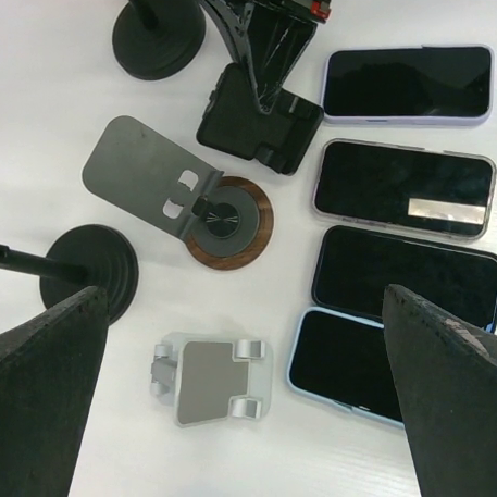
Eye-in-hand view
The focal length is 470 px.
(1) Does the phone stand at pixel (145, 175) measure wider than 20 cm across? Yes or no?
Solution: No
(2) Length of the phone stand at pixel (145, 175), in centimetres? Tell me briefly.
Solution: A ruler laid along the phone stand at pixel (145, 175) would read about 17.6 cm.
